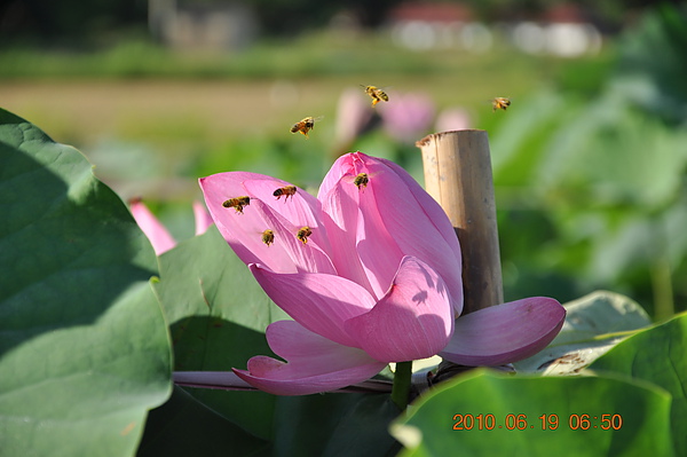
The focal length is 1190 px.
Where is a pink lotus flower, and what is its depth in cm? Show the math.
Pixel: (362, 276)
Edges: (211, 214), (541, 348)
Apparent size = √((541 − 211)² + (348 − 214)²) = 356 px
Physical size ≈ 17.2 cm
Distance = focal length × physical size / apparent size = 1190 × 17.2 / 356 = 57.5 cm
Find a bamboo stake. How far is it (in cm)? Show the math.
Pixel: (466, 207)
Edges: (450, 132), (489, 304)
Apparent size = √((489 − 450)² + (304 − 132)²) = 176 px
Physical size ≈ 9.3 cm
Distance = focal length × physical size / apparent size = 1190 × 9.3 / 176 = 62.9 cm
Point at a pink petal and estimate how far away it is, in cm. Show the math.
Pixel: (413, 221)
Edges: (365, 156), (462, 309)
Apparent size = √((462 − 365)² + (309 − 156)²) = 181 px
Physical size ≈ 8.7 cm
Distance = focal length × physical size / apparent size = 1190 × 8.7 / 181 = 57.2 cm
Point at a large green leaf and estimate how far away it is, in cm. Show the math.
Pixel: (218, 322)
Edges: (190, 239), (257, 434)
Apparent size = √((257 − 190)² + (434 − 239)²) = 206 px
Physical size ≈ 11.5 cm
Distance = focal length × physical size / apparent size = 1190 × 11.5 / 206 = 66.4 cm
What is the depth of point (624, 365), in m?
0.562
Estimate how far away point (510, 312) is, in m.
0.582
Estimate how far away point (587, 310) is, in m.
0.741
